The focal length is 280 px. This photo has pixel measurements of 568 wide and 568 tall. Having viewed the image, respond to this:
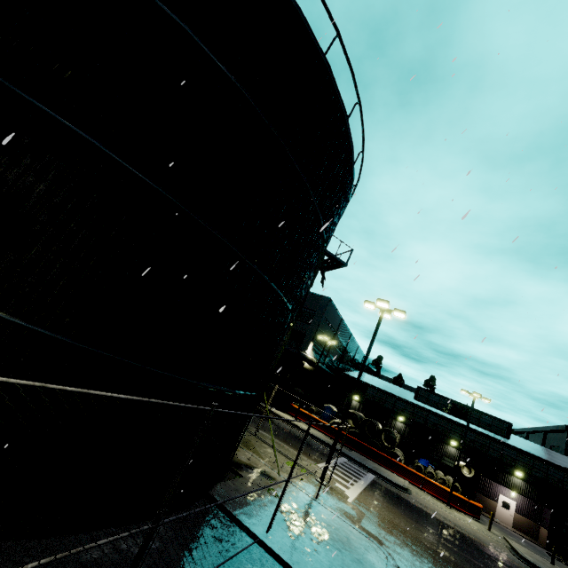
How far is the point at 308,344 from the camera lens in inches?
1393

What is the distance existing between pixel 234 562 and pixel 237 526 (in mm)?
1344

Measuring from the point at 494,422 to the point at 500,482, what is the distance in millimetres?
6977

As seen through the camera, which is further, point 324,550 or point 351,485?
point 351,485

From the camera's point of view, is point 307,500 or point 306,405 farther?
point 306,405

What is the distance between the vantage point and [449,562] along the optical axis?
41.2ft

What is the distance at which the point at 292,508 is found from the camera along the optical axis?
31.8 ft

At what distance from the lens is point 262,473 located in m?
11.4

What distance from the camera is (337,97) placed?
28.9 ft

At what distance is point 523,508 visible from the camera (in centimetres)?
3045

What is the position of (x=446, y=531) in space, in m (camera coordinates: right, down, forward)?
(9.94, 15.08, 17.33)

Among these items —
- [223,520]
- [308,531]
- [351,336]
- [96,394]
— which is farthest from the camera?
[351,336]

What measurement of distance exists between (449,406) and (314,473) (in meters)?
31.2

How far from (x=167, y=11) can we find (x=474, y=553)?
84.8 ft

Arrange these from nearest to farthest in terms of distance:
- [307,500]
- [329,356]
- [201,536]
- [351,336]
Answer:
[201,536] → [307,500] → [329,356] → [351,336]

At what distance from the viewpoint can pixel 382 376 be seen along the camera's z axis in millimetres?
78062

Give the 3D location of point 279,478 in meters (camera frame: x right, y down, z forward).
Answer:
(-0.20, 8.07, 11.76)

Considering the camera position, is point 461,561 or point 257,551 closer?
point 257,551

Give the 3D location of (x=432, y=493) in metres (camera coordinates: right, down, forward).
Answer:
(13.42, 18.87, 25.64)

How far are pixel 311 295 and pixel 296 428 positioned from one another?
54.9ft

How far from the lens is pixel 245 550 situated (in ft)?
22.0

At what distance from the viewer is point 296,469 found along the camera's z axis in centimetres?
1458

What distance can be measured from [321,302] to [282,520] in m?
29.5
